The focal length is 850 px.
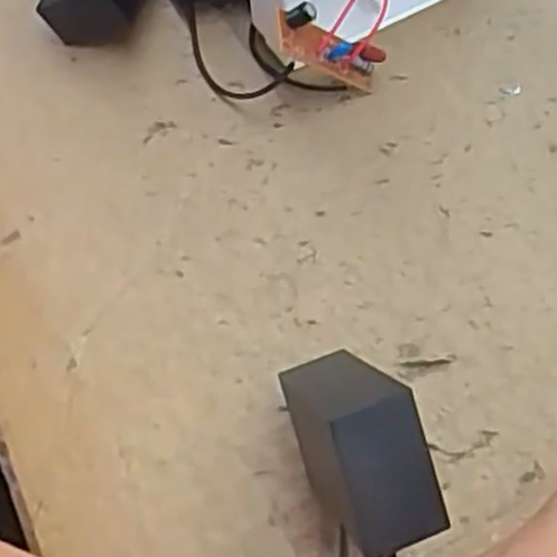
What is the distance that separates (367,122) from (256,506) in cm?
12.6

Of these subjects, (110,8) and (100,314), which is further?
(110,8)

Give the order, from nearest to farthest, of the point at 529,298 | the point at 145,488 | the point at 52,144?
the point at 145,488
the point at 529,298
the point at 52,144

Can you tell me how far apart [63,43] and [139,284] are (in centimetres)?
10.3

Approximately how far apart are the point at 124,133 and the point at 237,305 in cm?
7.4

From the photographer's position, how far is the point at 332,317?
236mm

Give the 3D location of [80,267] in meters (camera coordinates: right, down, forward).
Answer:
(-0.055, -0.004, 0.247)

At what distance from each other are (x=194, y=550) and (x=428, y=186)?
0.402 feet

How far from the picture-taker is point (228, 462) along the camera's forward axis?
216 millimetres

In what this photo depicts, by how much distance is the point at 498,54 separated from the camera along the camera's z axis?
289 millimetres

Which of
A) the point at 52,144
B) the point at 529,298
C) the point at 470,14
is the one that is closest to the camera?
the point at 529,298

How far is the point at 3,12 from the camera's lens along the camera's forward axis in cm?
30.7

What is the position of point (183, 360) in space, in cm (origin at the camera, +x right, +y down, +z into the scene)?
(-2.4, 2.1, 23.0)

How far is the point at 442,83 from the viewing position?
0.282 metres

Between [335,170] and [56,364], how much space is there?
3.85 inches

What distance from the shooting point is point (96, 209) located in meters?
0.257

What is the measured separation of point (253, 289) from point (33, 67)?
4.66 inches

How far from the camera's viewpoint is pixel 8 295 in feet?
0.795

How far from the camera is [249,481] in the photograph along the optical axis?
213 mm

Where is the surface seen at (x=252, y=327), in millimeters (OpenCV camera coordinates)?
(-7, 13, 235)

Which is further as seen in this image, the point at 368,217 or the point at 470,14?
the point at 470,14

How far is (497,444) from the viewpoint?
0.706ft

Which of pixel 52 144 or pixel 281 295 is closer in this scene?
pixel 281 295
